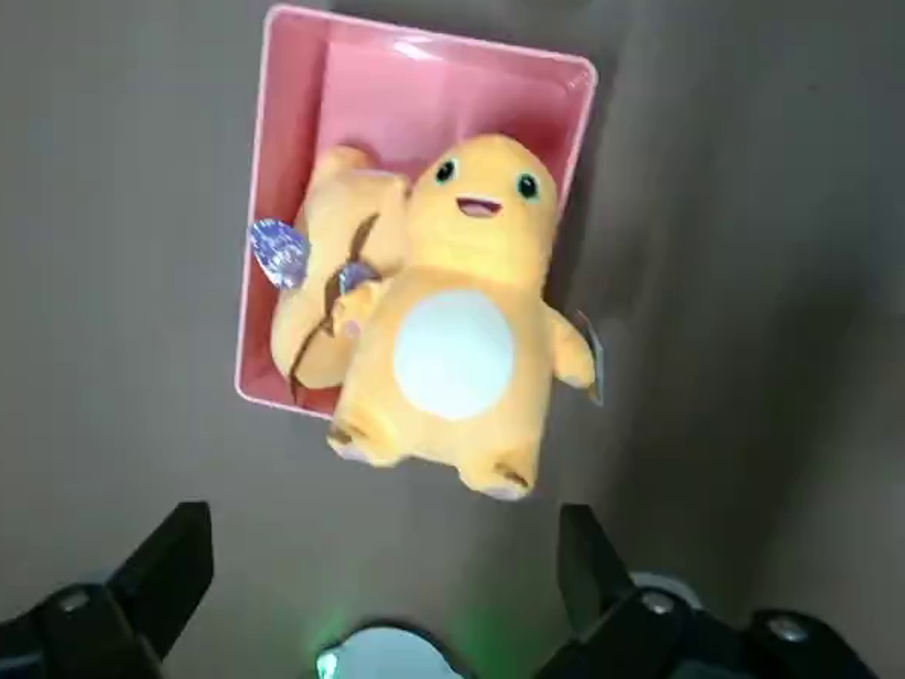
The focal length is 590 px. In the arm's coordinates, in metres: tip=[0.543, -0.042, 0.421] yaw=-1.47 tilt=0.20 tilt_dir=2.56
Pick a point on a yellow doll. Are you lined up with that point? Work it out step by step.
Yellow doll: at (460, 350)
Going straight down, the gripper lands at: (460, 297)
Offset right in the picture ≈ 0.001 m
Offset up in the picture ≈ -0.028 m
Picture right, in the arm's axes = (cos(yaw), sin(yaw)) = (cos(-1.47), sin(-1.47)) = (0.101, -0.995)
Picture up, in the arm's axes = (-sin(yaw), cos(yaw)) = (0.995, 0.101)
Move = offset right × picture right + offset up × picture up = 0.001 × (0.101, -0.995) + (-0.028) × (0.995, 0.101) = (-0.028, -0.004) m
Target = tip + move = (0.543, -0.042) + (-0.028, -0.004) = (0.515, -0.046) m
Distance to move = √((-0.028)² + (-0.004)²) = 0.028 m
Lined up (within 0.02 m)? 0.028 ≥ 0.02, so no
